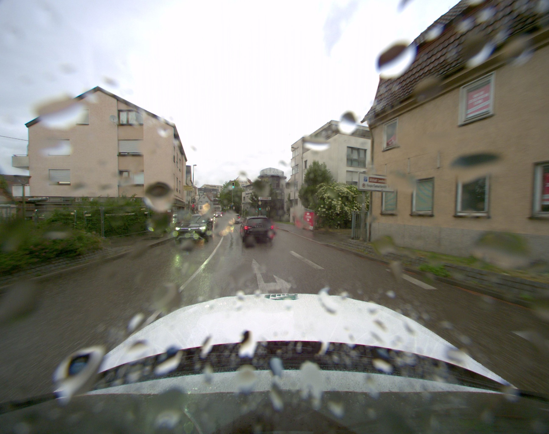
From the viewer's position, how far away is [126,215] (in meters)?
14.5

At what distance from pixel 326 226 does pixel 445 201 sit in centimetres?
1337

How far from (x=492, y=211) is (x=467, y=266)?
3464mm

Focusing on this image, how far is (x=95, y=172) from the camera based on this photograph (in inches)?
737

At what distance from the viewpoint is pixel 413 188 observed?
29.4ft

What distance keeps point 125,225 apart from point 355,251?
14949 millimetres

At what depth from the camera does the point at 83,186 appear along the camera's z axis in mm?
18906

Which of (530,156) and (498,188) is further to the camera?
(498,188)

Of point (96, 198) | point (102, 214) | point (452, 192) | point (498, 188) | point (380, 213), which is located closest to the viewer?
point (498, 188)

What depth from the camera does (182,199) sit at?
90.9 feet

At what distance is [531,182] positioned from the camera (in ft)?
18.6

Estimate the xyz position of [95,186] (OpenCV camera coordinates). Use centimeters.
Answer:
(-1671, -267, 1881)

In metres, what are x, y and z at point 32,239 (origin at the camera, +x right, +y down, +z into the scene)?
(-6.66, 0.64, 5.57)

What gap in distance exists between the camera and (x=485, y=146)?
6650 mm

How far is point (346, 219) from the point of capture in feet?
67.2

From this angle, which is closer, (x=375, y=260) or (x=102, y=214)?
(x=375, y=260)

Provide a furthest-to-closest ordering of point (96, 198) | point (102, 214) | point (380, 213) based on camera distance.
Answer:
point (96, 198)
point (102, 214)
point (380, 213)

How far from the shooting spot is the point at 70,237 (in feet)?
21.1

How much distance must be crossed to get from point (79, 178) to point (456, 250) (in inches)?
1087

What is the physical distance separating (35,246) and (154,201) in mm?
14473

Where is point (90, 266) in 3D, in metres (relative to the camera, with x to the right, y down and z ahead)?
(-6.03, 1.61, 6.60)

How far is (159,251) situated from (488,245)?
491 inches

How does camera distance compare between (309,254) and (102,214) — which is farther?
(102,214)
